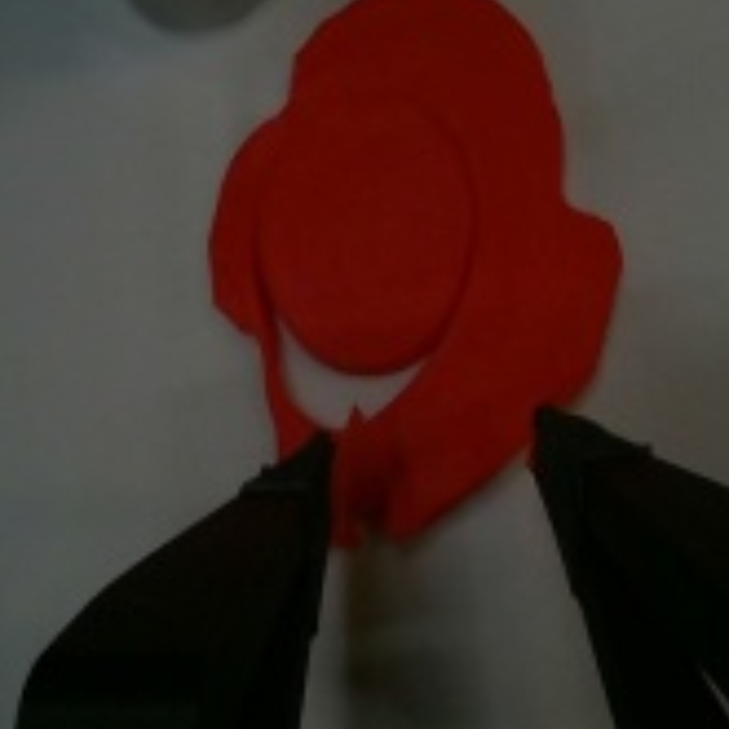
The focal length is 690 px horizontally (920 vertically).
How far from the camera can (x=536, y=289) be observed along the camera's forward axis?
163mm

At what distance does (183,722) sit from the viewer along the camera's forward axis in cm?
7.2

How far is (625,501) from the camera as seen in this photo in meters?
0.10

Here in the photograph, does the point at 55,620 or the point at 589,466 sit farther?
the point at 55,620

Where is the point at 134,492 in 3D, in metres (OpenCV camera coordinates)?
(-0.057, 0.024, 0.178)

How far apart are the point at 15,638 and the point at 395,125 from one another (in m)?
0.13

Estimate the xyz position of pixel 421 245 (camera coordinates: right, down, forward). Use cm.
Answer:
(1.4, -2.2, 16.6)

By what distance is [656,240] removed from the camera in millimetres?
164

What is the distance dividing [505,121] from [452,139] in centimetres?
1.4

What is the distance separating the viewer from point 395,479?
6.44 inches

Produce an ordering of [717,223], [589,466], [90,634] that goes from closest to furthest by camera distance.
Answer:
[90,634], [589,466], [717,223]

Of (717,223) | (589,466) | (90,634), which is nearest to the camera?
(90,634)

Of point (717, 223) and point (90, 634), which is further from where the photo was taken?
point (717, 223)

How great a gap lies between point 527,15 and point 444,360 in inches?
2.87

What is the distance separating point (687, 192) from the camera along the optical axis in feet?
0.54

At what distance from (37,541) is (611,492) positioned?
14.4cm

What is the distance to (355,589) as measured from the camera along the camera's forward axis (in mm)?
166

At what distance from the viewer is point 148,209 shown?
0.19 meters

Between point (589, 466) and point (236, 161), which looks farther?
point (236, 161)

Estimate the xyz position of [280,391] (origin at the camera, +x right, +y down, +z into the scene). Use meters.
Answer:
(-0.020, 0.005, 0.171)

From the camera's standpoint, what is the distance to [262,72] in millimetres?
187

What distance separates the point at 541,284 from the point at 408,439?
0.04m
